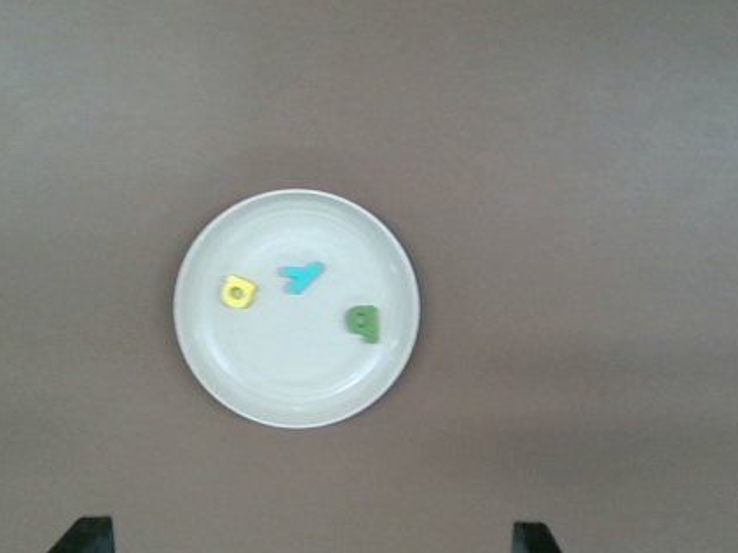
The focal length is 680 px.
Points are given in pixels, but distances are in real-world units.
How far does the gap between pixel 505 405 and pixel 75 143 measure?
1.398 ft

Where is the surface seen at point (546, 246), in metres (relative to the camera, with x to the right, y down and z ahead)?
(0.153, -0.025, 0.584)

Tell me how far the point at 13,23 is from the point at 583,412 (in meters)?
0.58

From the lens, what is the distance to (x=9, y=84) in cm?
54.0

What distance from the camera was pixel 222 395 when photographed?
56.0 cm

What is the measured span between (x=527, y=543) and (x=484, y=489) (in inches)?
19.59

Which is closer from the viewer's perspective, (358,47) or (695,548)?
(358,47)

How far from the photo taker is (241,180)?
1.840 ft

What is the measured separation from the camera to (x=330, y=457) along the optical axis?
0.59m

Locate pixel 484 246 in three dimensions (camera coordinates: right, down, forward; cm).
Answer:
(9.8, -2.5, 58.0)

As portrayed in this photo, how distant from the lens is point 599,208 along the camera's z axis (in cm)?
58.3

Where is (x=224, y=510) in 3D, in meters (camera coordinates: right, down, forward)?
(-0.129, 0.208, 0.595)

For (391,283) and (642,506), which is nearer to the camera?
(391,283)

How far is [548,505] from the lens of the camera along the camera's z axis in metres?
0.61

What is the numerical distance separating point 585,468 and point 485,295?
0.19m

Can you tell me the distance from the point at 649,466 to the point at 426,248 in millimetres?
289

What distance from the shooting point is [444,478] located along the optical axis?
603 millimetres

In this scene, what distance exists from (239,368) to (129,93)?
244 mm

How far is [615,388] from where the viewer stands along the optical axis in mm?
602

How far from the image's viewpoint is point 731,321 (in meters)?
0.60
